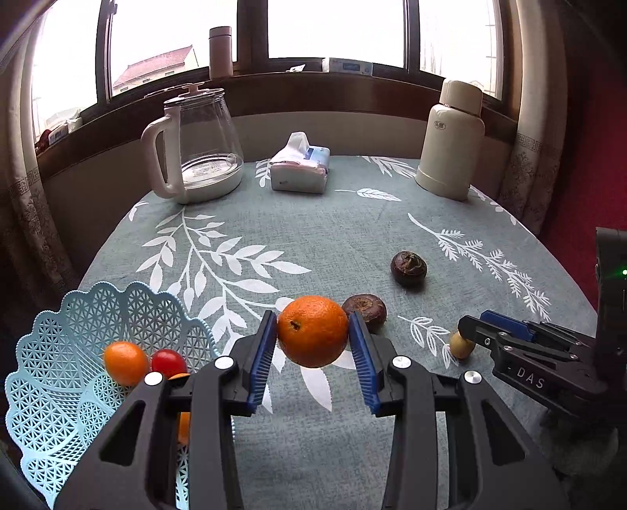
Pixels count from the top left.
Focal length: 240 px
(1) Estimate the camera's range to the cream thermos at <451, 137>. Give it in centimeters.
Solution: Around 35.8 cm
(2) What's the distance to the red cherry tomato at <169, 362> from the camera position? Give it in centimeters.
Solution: Around 13.7 cm
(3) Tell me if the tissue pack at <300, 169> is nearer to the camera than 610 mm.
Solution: Yes
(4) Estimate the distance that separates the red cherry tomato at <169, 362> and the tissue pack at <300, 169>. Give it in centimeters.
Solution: Around 33.6 cm
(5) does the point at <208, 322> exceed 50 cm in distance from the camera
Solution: No
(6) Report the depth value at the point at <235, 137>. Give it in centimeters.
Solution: Around 38.9 cm
